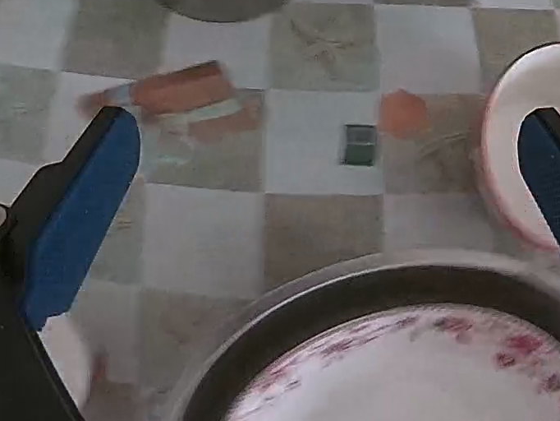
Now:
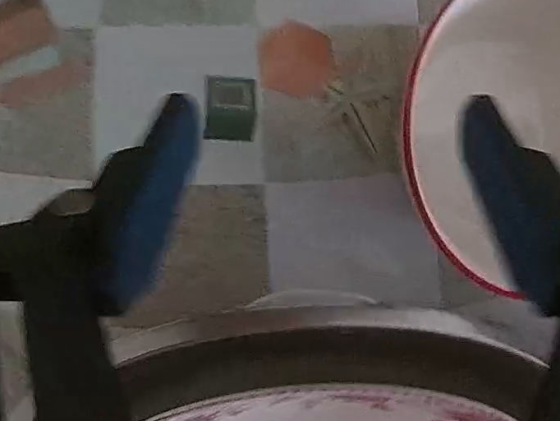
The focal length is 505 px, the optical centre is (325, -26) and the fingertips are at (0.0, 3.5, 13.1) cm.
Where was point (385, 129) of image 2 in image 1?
[460, 161]
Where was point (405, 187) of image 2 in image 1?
[474, 199]
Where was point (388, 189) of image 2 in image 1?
[463, 201]
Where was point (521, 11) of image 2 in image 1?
[551, 82]
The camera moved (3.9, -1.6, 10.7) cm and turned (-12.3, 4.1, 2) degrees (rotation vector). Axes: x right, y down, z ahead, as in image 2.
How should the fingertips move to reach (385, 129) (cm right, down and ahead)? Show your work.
Same point in image 1: (460, 161)
Lens distortion: too large to triangulate
Estimated depth ≈ 19.4 cm
Right of the camera ≈ 2.4 cm
Down from the camera ≈ 6.2 cm
From the fingertips = (right, down, depth) − fingertips = (2.4, 6.2, 19.4) − (0.0, 3.5, 13.1) = (2.4, 2.7, 6.3) cm
Between the fingers? no
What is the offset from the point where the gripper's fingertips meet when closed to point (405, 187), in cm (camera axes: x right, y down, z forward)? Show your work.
Same point in image 1: (474, 199)
Lens distortion: too large to triangulate
Estimated depth ≈ 18.7 cm
Right of the camera ≈ 3.2 cm
Down from the camera ≈ 8.5 cm
From the fingertips = (right, down, depth) − fingertips = (3.2, 8.5, 18.7) − (0.0, 3.5, 13.1) = (3.2, 5.0, 5.6) cm
Between the fingers? no
